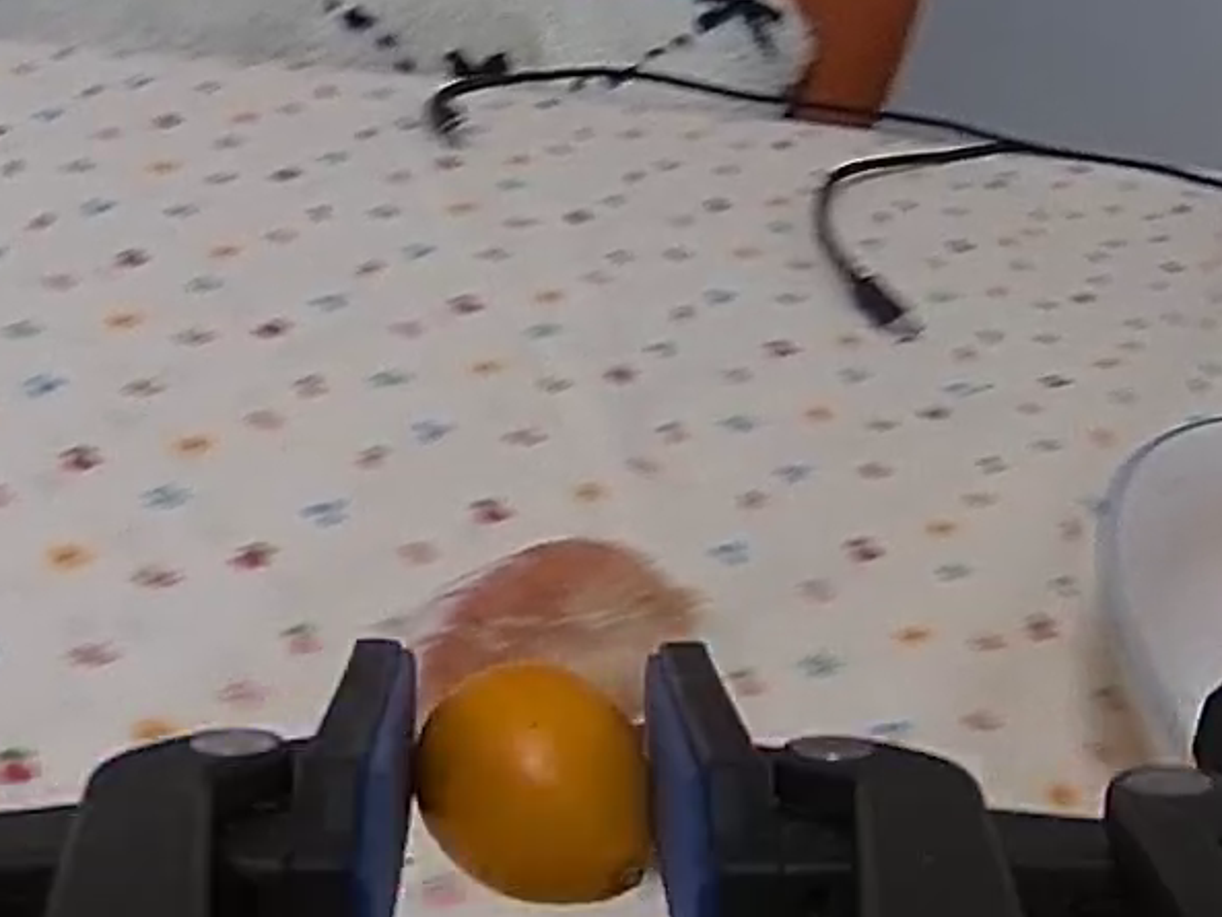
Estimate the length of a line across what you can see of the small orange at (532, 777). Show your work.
Real size ≈ 2.3 cm
Edge pixels: (532, 664), (532, 901)
Size in the image = 901 - 664 = 237 px
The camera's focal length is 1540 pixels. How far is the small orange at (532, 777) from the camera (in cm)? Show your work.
Depth = focal length × real size / size in the image = 1540 × 2.3 / 237 = 14.9 cm
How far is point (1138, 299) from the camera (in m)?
0.510
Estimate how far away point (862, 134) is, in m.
0.589
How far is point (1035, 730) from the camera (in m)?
0.307
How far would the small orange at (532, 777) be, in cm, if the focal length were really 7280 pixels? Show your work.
Depth = focal length × real size / size in the image = 7280 × 2.3 / 237 = 70.6 cm
